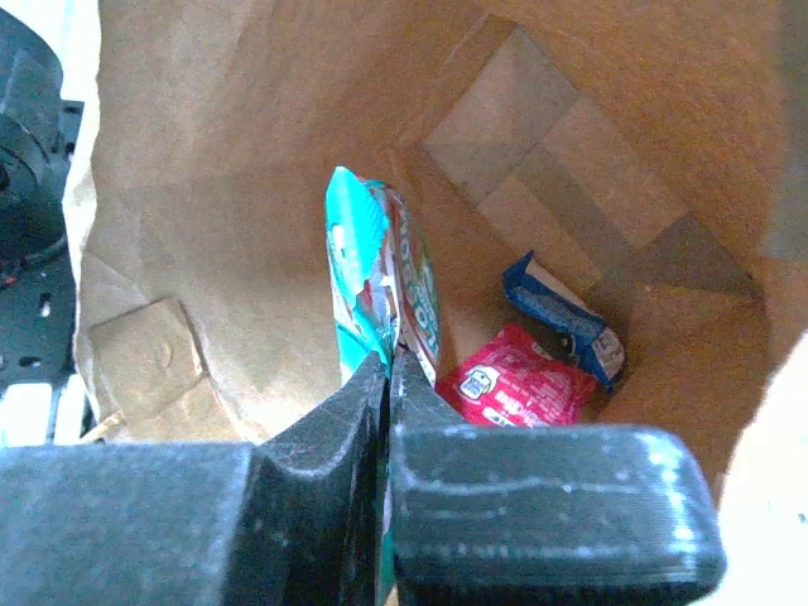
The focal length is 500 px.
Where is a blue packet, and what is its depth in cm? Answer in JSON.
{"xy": [562, 316], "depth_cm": 35.4}
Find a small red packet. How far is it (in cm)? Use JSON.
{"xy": [524, 379], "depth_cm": 33.6}
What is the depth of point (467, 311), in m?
0.366
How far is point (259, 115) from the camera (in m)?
0.247
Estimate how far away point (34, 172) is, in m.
0.218
